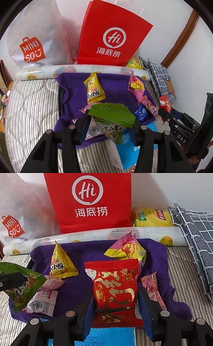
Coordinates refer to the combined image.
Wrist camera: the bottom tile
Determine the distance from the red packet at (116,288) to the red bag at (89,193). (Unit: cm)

approximately 27.1 centimetres

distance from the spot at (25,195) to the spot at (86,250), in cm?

approximately 26.5 centimetres

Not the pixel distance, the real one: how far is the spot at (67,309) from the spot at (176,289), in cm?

approximately 23.5 centimetres

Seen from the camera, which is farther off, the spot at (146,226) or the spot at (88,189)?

the spot at (146,226)

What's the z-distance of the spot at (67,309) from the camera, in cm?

approximately 22.7 centimetres

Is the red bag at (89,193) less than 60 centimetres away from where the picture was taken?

yep

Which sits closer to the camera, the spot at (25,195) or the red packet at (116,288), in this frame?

the red packet at (116,288)

